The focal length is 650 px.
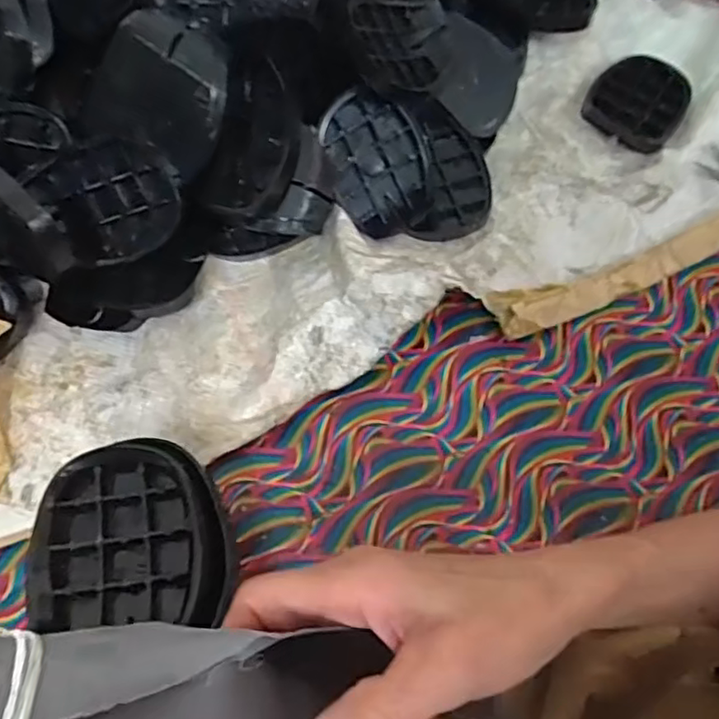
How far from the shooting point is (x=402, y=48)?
0.547m

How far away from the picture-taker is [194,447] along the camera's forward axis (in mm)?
455

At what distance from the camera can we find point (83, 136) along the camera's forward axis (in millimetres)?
468

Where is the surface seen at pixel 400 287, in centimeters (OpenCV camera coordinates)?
(3.0, -5.2, 46.8)

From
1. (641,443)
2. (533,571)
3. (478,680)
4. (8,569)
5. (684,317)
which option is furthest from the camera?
(684,317)

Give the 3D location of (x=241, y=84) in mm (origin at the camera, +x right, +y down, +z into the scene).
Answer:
(-87, -202, 473)

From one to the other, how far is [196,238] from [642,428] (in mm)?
370

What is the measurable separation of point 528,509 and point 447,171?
0.296 metres

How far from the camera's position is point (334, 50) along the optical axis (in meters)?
0.480

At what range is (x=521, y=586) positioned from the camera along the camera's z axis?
0.242 metres

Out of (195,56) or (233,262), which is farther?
(233,262)

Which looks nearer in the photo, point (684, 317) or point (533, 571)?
point (533, 571)

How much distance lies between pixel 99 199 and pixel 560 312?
14.14 inches

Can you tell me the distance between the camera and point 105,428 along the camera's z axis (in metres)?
0.462

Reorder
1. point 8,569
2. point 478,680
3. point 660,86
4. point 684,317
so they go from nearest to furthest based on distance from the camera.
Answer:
point 478,680 < point 8,569 < point 684,317 < point 660,86

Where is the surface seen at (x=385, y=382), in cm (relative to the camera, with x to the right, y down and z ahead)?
(2.0, 1.8, 48.5)

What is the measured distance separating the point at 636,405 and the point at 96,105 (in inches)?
17.73

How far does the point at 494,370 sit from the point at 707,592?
0.216 meters

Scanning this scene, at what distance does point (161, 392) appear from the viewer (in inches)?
18.73

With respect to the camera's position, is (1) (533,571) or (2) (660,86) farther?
(2) (660,86)

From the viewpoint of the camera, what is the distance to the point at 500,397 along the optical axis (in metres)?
0.479

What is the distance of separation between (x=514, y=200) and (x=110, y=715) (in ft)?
1.619

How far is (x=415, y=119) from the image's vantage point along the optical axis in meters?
0.550
